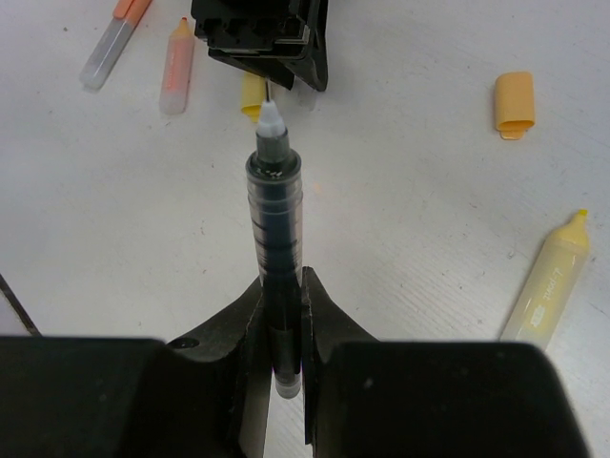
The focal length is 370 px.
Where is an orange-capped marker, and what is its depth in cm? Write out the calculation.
Position in the image: (128, 13)
Edge pixels: (102, 34), (124, 47)
Size in pixels = √((124 − 102)² + (47 − 34)²) = 26 px
Physical size ≈ 2.4 cm
Depth = focal length × physical size ÷ size in pixels = 370 × 2.4 ÷ 26 = 34.2 cm
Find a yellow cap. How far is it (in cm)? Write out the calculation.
Position in the image: (516, 112)
Edge pixels: (512, 73), (516, 138)
Size in pixels = √((516 − 512)² + (138 − 73)²) = 65 px
Physical size ≈ 4.6 cm
Depth = focal length × physical size ÷ size in pixels = 370 × 4.6 ÷ 65 = 26.2 cm
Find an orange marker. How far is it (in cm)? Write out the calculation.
Position in the image: (181, 45)
Edge pixels: (165, 64), (191, 68)
Size in pixels = √((191 − 165)² + (68 − 64)²) = 26 px
Physical size ≈ 2.3 cm
Depth = focal length × physical size ÷ size in pixels = 370 × 2.3 ÷ 26 = 32.7 cm
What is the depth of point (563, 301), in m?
0.220
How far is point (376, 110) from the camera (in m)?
0.294
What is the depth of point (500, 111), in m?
0.258
